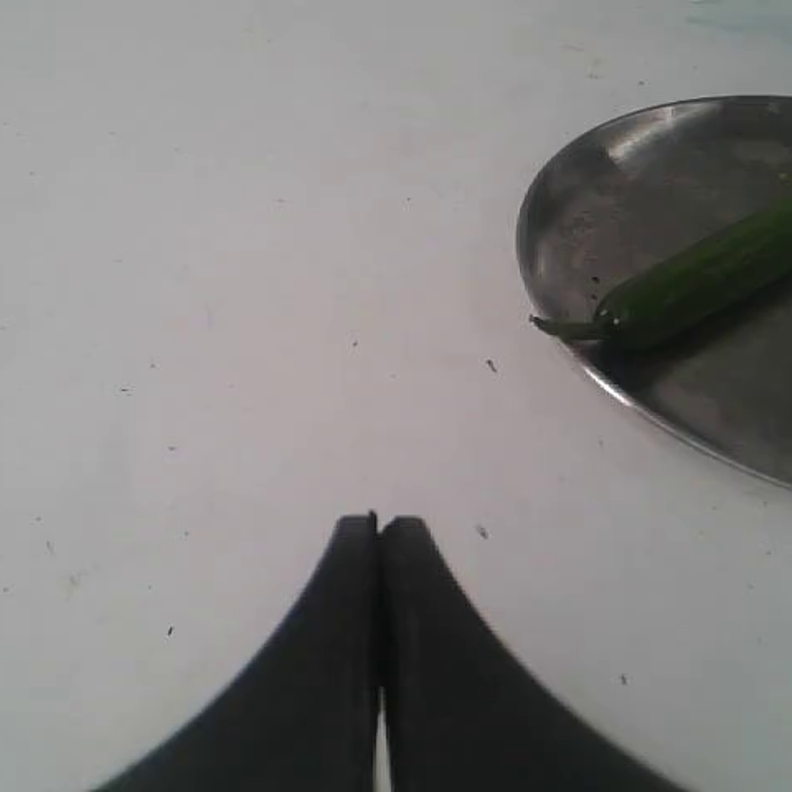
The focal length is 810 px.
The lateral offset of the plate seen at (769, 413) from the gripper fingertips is 0.135 m right.
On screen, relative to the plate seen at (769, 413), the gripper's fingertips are lower.
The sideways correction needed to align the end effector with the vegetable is 0.127 m right.
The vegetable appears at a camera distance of 0.308 m.
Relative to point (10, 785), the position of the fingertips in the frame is higher.
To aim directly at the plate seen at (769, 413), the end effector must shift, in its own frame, down.
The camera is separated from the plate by 0.280 m.
